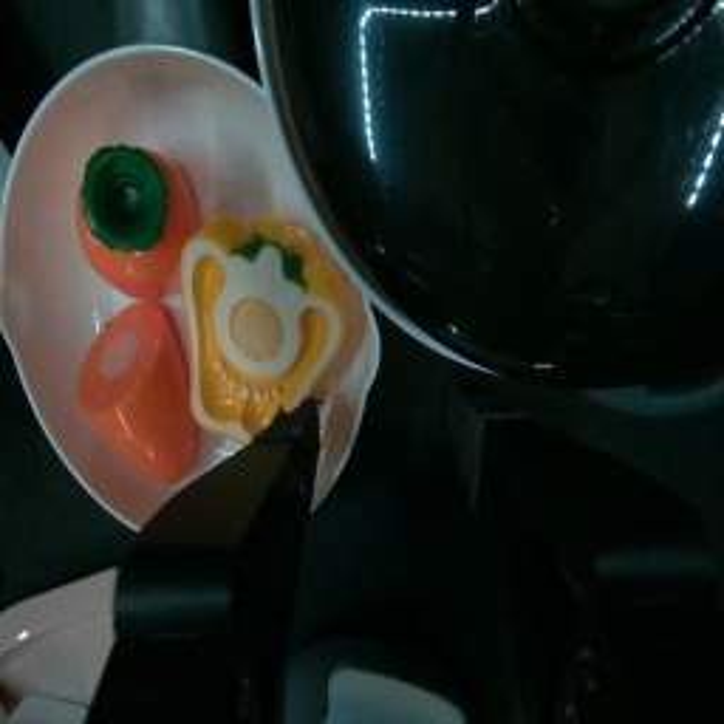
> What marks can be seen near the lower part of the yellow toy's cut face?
There is a row of small, pale, seed-like marks.
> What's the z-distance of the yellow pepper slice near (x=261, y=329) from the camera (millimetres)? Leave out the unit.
124
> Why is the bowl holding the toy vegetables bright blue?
The bowl isn't blue; it is a pale pinkish-white.
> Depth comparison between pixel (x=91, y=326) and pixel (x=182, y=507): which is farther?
pixel (x=91, y=326)
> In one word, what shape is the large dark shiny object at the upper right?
Round
